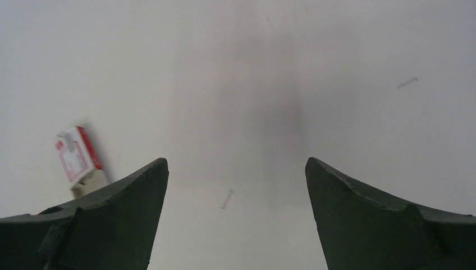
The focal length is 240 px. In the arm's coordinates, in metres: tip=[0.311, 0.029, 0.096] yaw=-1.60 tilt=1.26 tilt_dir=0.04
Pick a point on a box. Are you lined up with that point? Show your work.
Box: pixel (78, 157)
Going straight down, the gripper lands at: (258, 185)
Offset right in the image ≈ -0.196 m
Offset up in the image ≈ 0.035 m
Image right, in the arm's axes = (cos(yaw), sin(yaw)) = (cos(-1.60), sin(-1.60)) = (-0.029, -1.000)
Image up, in the arm's axes = (-sin(yaw), cos(yaw)) = (1.000, -0.029)
Move = offset right × image right + offset up × image up = -0.196 × (-0.029, -1.000) + 0.035 × (1.000, -0.029) = (0.041, 0.195) m
New position = tip + move = (0.311, 0.029) + (0.041, 0.195) = (0.352, 0.224) m
Length of the move = √(0.041² + 0.195²) = 0.199 m
Lined up (within 0.02 m)? 0.199 ≥ 0.02, so no
